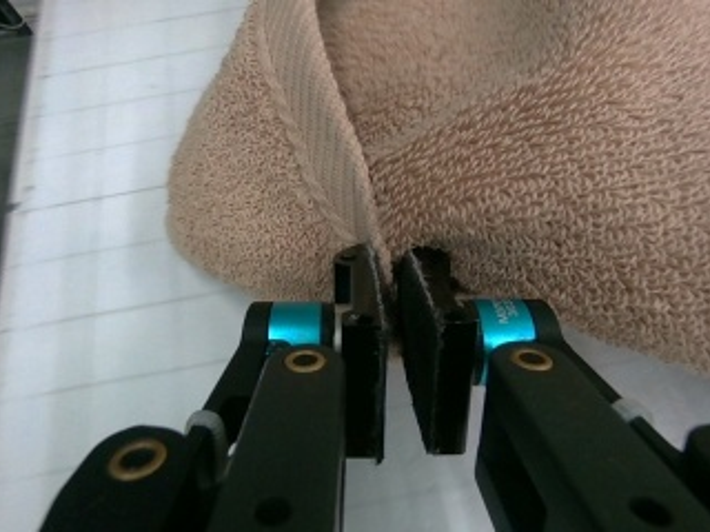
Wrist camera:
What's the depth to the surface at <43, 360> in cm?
12.3

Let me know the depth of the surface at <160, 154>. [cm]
15.3

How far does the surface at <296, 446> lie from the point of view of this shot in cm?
5.5

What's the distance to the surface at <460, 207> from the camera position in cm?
9.5

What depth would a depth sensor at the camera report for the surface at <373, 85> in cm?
11.5

